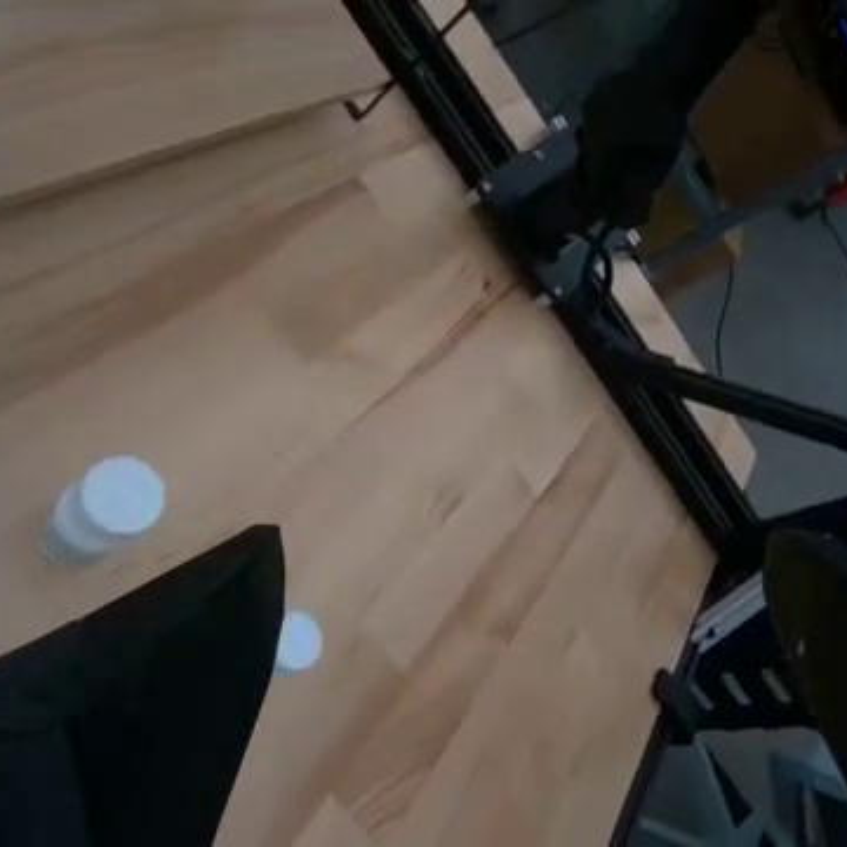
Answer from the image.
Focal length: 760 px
Because of the white bottle at (109, 509), which side of the frame is the safe lane, left or right?
[A] right [B] left

[A]

For a person standing opposite the camera and facing it, which side of the white bottle at (109, 509) is the white cap at (302, 643) on from their point of view, right or left?
[A] right [B] left

[B]

With scissors working down from the picture's top, which of the white cap at (302, 643) or the white bottle at (109, 509) do they reach first?
[A] the white cap [B] the white bottle

[B]

